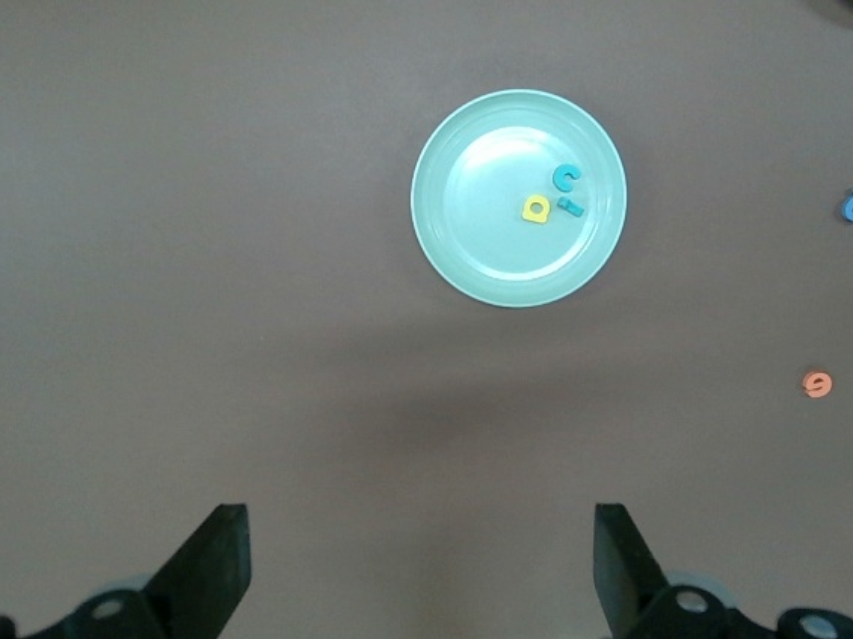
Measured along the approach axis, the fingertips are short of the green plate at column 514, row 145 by 396 mm.
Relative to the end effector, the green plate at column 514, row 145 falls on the right.
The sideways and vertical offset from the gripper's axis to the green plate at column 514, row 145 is 59 mm right and 167 mm up.
